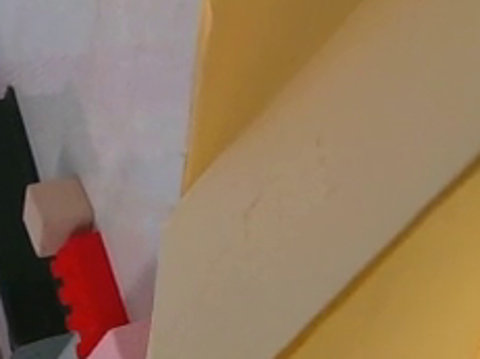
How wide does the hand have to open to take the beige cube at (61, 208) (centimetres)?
3.7 centimetres

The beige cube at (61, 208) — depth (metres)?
0.449 metres

